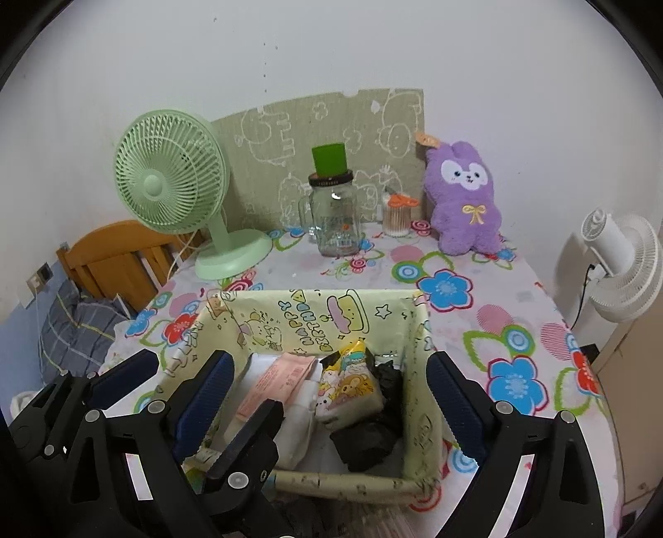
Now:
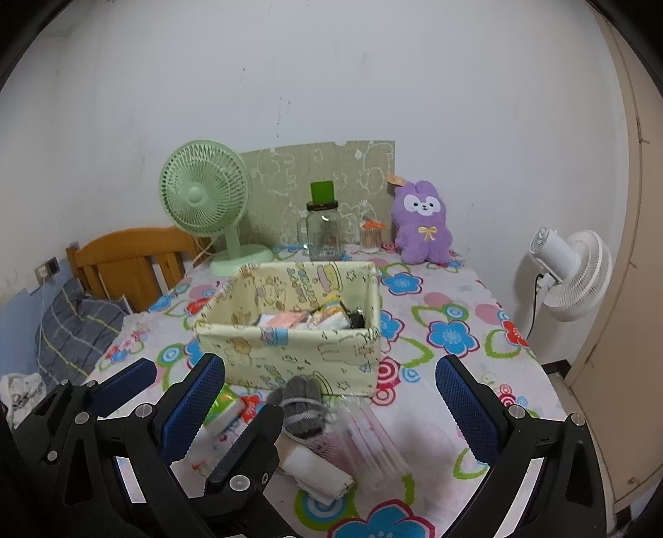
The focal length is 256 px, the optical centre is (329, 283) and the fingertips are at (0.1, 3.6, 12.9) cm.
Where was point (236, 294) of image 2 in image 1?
[205, 341]
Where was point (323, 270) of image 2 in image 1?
[336, 304]
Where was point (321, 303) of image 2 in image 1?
[336, 348]
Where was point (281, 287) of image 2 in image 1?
[273, 326]
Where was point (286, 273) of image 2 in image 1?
[279, 308]
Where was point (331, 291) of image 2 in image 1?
[351, 332]
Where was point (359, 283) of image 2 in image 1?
[395, 322]
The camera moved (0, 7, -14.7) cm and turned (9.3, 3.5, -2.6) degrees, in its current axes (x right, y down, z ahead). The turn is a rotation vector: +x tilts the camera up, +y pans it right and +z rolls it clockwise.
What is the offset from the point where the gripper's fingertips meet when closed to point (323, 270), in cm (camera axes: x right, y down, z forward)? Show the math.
Same point in image 1: (336, 304)
Lens distortion: small
Without the rotation = (336, 304) rotated by (-9.3, -3.5, 2.6) degrees = (318, 347)
Parallax in y = 347 - 270 = 77 px
Pixels from centre = 347 - 283 = 64 px
Depth = (focal length * move down - pixels from centre * move ahead) / parallax = (256 * 7 - 64 * (-14.7)) / 77 = (1792 - (-940.8)) / 77 = 2732.8 / 77 = 35.5 cm
Right of the camera = (x - centre x) * depth / focal length = (323 - 329) * 35.5 / 256 = -0.8 cm
Down from the camera = (y - centre y) * depth / focal length = (270 - 283) * 35.5 / 256 = -1.8 cm
From the fingertips = (right, down, depth) - fingertips = (-0.8, -1.8, 35.5) - (0.1, 3.6, 12.9) = (-0.9, -5.4, 22.6) cm
Between the fingers? no
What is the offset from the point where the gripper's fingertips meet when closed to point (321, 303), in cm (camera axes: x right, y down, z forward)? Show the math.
Same point in image 1: (336, 348)
Lens distortion: small
Without the rotation = (336, 348) rotated by (-9.3, -3.5, 2.6) degrees = (316, 395)
Parallax in y = 395 - 303 = 92 px
Pixels from centre = 395 - 283 = 112 px
Depth = (focal length * move down - pixels from centre * move ahead) / parallax = (256 * 7 - 112 * (-14.7)) / 92 = (1792 - (-1646.4)) / 92 = 3438.4 / 92 = 37.4 cm
Right of the camera = (x - centre x) * depth / focal length = (321 - 329) * 37.4 / 256 = -1.2 cm
Down from the camera = (y - centre y) * depth / focal length = (303 - 283) * 37.4 / 256 = 2.9 cm
From the fingertips = (right, down, depth) - fingertips = (-1.2, 2.9, 37.4) - (0.1, 3.6, 12.9) = (-1.3, -0.7, 24.5) cm
Between the fingers? no
